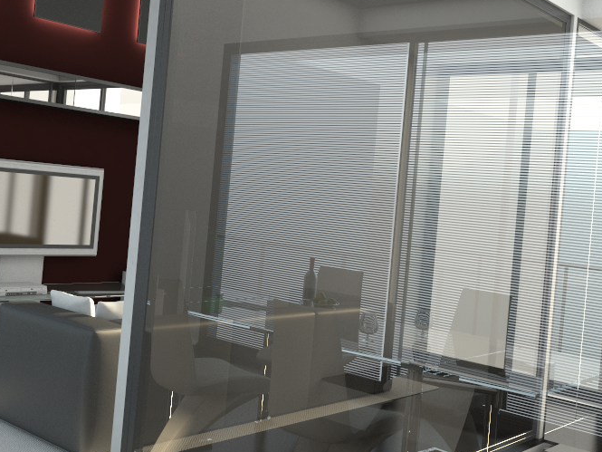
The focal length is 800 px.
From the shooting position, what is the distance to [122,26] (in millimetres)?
7590

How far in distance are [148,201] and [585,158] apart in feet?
4.64

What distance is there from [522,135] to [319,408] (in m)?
0.88

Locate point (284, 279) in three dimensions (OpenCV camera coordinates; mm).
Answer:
(-44, 145, 2196)

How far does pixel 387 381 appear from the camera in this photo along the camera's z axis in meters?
1.97

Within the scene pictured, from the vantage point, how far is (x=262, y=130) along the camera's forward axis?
227cm

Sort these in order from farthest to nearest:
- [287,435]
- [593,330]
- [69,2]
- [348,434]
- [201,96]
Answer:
[69,2] → [201,96] → [287,435] → [348,434] → [593,330]

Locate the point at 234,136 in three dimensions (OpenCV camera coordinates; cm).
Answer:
(-19, -26, 234)

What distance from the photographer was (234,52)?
2.35m

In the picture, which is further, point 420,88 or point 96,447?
point 96,447

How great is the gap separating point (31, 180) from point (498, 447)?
5789mm

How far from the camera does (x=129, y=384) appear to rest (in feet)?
8.55

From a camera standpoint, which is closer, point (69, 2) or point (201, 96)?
point (201, 96)

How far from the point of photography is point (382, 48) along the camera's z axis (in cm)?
200

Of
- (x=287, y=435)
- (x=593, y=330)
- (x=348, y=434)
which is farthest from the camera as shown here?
(x=287, y=435)

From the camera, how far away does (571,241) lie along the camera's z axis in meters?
1.68

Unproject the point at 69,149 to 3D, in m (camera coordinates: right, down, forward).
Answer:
(-2.11, -0.70, 7.28)

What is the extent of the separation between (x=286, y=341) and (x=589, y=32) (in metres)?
1.10

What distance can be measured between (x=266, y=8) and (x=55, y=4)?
531 cm

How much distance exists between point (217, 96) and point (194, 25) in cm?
26

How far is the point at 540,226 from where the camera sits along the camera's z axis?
1.73 m

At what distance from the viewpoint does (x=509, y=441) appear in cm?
176

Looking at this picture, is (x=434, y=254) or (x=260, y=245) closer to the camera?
(x=434, y=254)
